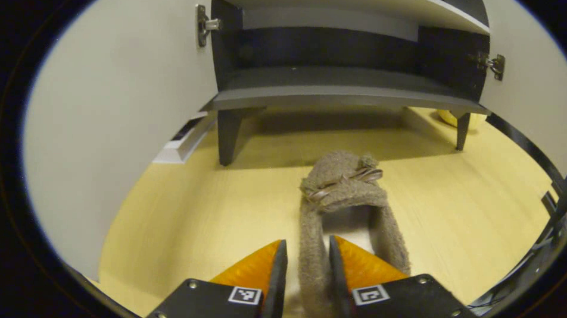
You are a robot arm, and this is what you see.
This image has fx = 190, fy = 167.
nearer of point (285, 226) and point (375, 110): point (285, 226)
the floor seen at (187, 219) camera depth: 211 mm
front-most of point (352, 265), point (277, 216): point (352, 265)
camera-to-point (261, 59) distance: 414 mm
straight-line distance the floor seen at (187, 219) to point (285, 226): 125 mm
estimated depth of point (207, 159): 303 mm
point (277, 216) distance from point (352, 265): 127 mm
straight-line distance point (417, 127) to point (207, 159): 440 mm
